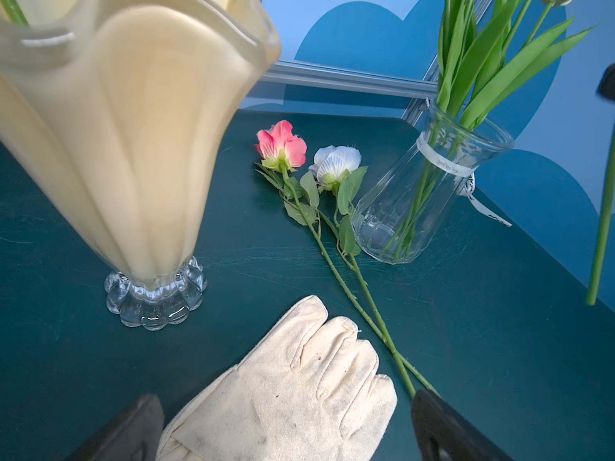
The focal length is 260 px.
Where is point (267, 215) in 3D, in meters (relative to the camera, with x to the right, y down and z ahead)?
(-0.056, -0.018, 0.348)

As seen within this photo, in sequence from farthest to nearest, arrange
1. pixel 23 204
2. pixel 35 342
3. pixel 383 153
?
pixel 383 153, pixel 23 204, pixel 35 342

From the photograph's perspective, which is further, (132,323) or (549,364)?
(549,364)

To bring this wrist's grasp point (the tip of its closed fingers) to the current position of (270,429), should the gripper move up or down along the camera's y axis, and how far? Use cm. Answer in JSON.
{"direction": "down", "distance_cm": 9.6}

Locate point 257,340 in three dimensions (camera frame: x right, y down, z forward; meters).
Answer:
(-0.050, 0.101, 0.244)

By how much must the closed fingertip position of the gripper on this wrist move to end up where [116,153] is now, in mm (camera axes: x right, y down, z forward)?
(-67, -84, 4)

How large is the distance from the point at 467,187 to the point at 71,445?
0.432 m

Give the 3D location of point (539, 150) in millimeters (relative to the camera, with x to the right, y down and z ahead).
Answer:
(483, -155, 593)

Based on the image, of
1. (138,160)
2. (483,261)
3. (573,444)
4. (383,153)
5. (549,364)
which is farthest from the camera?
(383,153)

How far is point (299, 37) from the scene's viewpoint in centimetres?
51.1

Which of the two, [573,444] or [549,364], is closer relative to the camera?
[573,444]

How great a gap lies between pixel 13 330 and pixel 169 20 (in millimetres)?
257

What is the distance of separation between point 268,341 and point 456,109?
294 mm

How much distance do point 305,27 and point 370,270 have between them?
0.440 meters

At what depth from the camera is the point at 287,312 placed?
0.883 ft

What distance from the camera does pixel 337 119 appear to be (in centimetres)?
59.6

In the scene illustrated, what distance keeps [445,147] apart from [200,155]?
0.248m

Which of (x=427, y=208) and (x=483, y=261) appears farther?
(x=483, y=261)

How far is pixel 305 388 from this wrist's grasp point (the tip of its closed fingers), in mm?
157

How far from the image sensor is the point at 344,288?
0.316m

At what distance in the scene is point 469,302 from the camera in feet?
1.241

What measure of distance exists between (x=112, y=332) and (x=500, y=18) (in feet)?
1.393

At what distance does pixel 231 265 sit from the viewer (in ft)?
0.932

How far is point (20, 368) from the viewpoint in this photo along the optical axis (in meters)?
0.171

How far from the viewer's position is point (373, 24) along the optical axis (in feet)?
1.855

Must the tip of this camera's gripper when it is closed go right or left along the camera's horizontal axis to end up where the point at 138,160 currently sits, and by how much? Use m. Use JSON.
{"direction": "left", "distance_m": 0.063}

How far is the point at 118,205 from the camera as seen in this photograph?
0.117 metres
